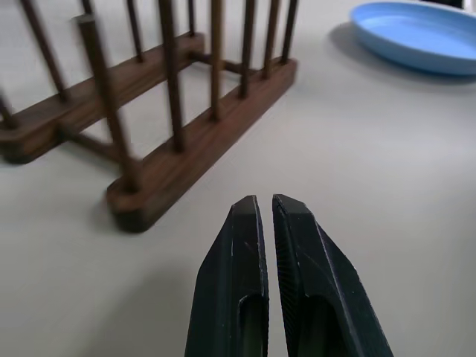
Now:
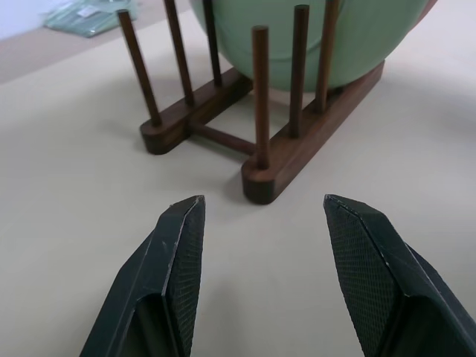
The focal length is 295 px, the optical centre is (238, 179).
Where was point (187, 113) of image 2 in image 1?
[55, 115]
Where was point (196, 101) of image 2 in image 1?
[72, 100]
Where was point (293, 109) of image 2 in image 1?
[176, 122]
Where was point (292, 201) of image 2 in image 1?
[172, 228]
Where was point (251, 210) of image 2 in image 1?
[120, 240]
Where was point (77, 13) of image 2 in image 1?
out of view
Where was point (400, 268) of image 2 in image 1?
on the gripper
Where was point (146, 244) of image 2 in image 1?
on the gripper
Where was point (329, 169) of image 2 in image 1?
[221, 186]
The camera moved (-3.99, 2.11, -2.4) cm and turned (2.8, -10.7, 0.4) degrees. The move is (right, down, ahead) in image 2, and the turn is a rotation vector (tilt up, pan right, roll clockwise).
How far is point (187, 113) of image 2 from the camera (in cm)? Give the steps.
Match in image 1: (55, 115)
Lens distortion: small
With the camera's turn undone = (55, 115) rotated by (-2.8, 10.7, -0.4) degrees = (125, 136)
Parallax in x = 125 − 187 = -62 px
Pixels from centre = 125 − 238 = -113 px
Depth = (focal length × move right − pixels from centre × move ahead) ÷ parallax = (295 × (-3.99) − (-113) × (-2.4)) ÷ (-62) = (-1177.05 − 271.2) ÷ (-62) = -1448.25 ÷ (-62) = 23.4 cm
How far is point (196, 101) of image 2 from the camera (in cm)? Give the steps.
Match in image 1: (72, 100)
Lens distortion: small
With the camera's turn undone = (72, 100) rotated by (-2.8, 10.7, -0.4) degrees = (139, 122)
Parallax in x = 139 − 196 = -57 px
Pixels from centre = 139 − 238 = -99 px
Depth = (focal length × move right − pixels from centre × move ahead) ÷ parallax = (295 × (-3.99) − (-99) × (-2.4)) ÷ (-57) = (-1177.05 − 237.6) ÷ (-57) = -1414.65 ÷ (-57) = 24.8 cm
